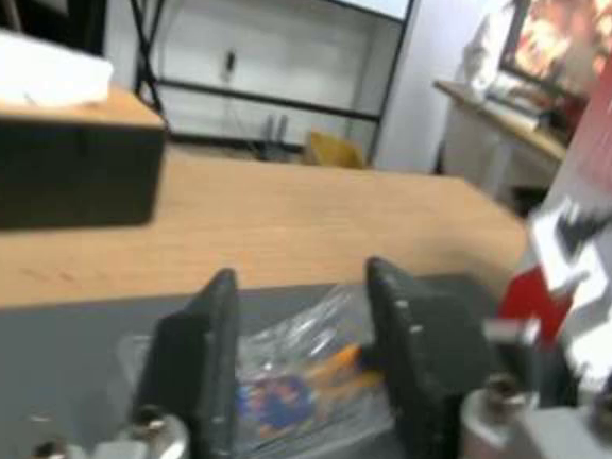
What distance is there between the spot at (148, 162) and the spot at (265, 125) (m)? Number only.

2.86

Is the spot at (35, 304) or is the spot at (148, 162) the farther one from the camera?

spot at (148, 162)

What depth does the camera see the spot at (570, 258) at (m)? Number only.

0.33

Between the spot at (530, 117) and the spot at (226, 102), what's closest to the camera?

spot at (530, 117)

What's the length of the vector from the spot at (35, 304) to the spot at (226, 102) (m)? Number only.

2.80

